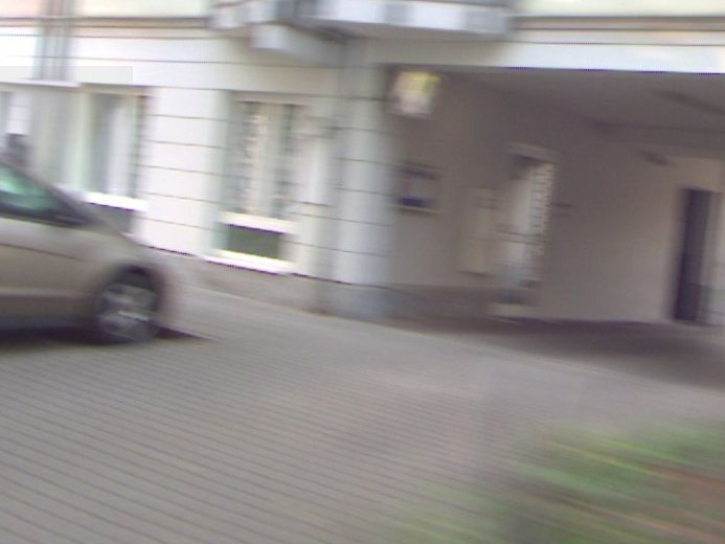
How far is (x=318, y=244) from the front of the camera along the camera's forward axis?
39.0 ft

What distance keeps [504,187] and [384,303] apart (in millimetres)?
2668

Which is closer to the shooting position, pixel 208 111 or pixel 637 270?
pixel 208 111

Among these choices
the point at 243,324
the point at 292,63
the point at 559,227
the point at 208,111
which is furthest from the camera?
the point at 559,227

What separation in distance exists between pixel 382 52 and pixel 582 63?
257cm

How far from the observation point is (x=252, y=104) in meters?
13.0

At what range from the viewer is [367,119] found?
1139cm

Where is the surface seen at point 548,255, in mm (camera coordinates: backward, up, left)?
(-14366, 220, -2611)

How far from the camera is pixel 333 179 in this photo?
37.9 ft

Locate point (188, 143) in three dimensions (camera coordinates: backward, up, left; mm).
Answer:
(-13471, 1513, 2041)

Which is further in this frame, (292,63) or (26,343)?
(292,63)

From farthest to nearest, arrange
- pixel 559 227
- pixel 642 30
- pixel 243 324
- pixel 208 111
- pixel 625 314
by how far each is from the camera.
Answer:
pixel 625 314 > pixel 559 227 > pixel 208 111 > pixel 243 324 > pixel 642 30

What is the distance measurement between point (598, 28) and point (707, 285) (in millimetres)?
10108

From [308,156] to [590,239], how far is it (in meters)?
5.03

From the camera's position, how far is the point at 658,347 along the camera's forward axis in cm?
1226

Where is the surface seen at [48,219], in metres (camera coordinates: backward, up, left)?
(-8.63, 0.39, 2.32)

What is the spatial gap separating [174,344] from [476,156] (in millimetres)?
4956

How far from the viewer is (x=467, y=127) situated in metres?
12.8

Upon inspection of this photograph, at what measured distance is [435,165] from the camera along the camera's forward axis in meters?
12.5

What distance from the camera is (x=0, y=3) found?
54.6ft

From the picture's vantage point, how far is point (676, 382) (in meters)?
8.95

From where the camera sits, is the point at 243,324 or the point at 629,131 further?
the point at 629,131

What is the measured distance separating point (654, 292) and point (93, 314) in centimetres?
1038
